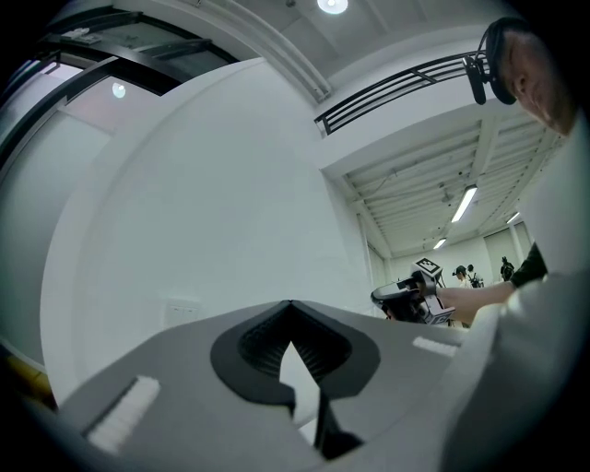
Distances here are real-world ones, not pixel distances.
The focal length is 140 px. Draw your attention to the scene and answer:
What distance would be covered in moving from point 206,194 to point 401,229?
4251 millimetres

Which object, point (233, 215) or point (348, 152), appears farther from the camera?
point (348, 152)

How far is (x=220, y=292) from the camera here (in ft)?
1.251

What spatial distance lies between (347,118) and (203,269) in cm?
226.7

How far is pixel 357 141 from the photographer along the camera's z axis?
1066 millimetres

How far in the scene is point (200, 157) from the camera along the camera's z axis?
1.366 ft

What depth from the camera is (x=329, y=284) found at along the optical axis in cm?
89.0

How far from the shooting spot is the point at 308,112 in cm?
180.2

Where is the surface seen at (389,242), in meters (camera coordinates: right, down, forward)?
(3.276, 0.302, 4.266)

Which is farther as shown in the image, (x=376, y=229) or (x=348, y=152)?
(x=376, y=229)

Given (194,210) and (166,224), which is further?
(194,210)

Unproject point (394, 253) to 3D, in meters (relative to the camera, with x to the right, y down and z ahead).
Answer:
(4.528, 0.862, 5.529)

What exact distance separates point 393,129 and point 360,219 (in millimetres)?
1470

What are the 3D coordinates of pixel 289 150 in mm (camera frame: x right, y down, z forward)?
(-36, -618, 936)

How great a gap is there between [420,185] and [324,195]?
188.0 centimetres

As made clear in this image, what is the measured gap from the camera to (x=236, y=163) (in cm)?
54.3

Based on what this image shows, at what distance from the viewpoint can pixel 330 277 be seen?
919 millimetres

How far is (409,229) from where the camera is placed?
322.3 centimetres

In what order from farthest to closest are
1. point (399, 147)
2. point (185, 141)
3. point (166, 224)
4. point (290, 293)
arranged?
point (399, 147) → point (290, 293) → point (185, 141) → point (166, 224)

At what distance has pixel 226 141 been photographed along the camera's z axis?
52.0 cm

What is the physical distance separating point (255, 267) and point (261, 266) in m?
0.026

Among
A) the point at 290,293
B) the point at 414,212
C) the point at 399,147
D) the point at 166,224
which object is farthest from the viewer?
the point at 414,212

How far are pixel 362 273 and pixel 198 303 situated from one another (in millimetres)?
1751
